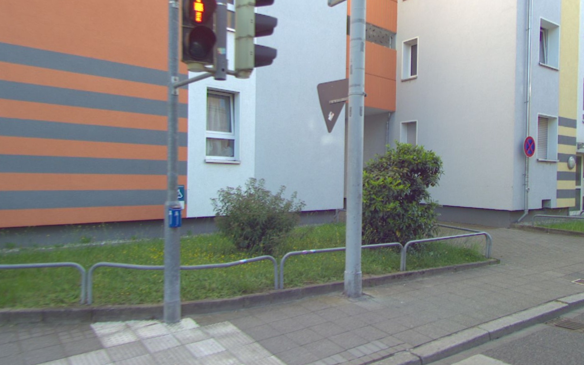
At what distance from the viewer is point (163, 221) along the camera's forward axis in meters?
9.15

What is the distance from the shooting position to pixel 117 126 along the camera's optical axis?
8362mm

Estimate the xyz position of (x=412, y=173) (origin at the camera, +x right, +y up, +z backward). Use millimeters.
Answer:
(2204, 151, -8146)

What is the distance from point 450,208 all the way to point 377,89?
180 inches

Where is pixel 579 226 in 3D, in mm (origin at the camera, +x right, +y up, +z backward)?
(7711, -1123, -11802)

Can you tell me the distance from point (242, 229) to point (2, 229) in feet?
13.0

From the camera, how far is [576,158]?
14182mm

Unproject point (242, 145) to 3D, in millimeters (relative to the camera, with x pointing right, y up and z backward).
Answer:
(-1091, 803, -10123)

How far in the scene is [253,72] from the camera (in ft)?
13.2

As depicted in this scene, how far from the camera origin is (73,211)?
7974mm

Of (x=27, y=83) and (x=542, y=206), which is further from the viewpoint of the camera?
(x=542, y=206)

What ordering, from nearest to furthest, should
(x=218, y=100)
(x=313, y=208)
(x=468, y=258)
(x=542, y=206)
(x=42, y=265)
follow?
(x=42, y=265) < (x=468, y=258) < (x=218, y=100) < (x=313, y=208) < (x=542, y=206)

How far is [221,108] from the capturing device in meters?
10.1

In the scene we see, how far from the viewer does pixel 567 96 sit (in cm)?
1397

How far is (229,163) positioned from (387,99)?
7.92 meters

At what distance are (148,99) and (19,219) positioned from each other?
296cm

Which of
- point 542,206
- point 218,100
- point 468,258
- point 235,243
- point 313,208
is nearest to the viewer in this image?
point 235,243

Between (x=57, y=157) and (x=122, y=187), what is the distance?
120cm

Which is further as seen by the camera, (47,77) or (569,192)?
(569,192)

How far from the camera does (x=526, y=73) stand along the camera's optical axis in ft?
41.3

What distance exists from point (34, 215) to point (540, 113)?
13.1 metres

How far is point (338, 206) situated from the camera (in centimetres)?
1200

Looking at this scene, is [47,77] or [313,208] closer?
[47,77]
